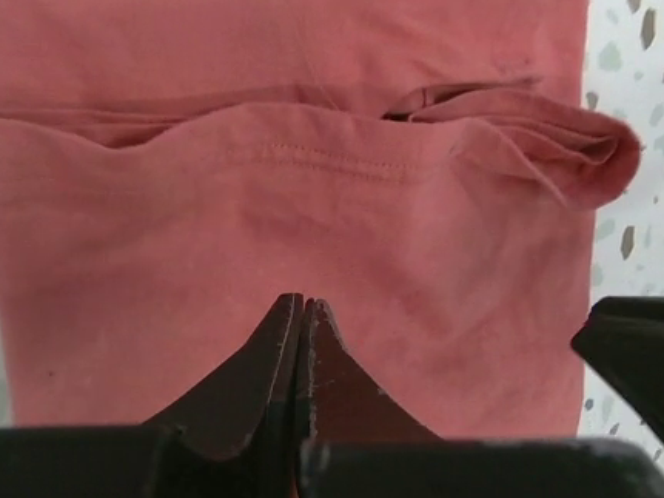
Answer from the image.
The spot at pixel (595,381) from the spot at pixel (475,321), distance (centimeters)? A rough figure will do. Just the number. 14
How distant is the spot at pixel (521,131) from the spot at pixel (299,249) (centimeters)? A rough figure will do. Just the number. 11
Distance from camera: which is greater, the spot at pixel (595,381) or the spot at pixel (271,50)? spot at pixel (595,381)
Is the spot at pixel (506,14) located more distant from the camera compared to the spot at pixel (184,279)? yes
